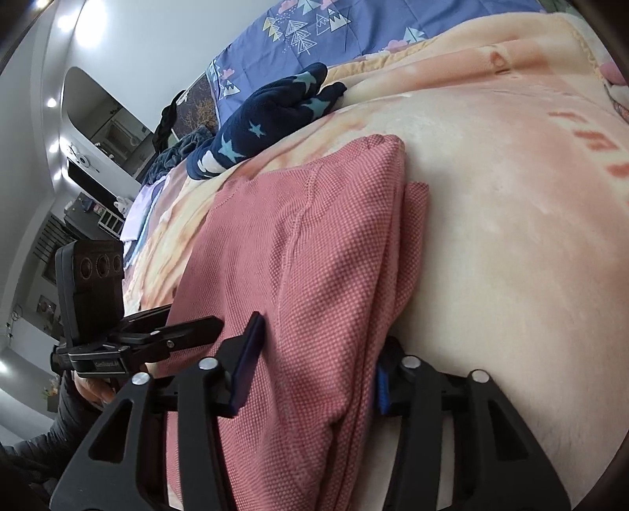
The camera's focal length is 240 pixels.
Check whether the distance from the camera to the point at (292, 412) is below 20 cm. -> Yep.
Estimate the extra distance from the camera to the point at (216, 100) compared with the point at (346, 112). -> 71.5 cm behind.
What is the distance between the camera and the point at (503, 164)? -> About 8.4 cm from the camera.
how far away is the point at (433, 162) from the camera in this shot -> Maybe 11.6 cm.
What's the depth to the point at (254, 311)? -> I'd say 11.4 cm.
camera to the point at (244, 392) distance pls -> It's roughly 7.4 cm from the lens.
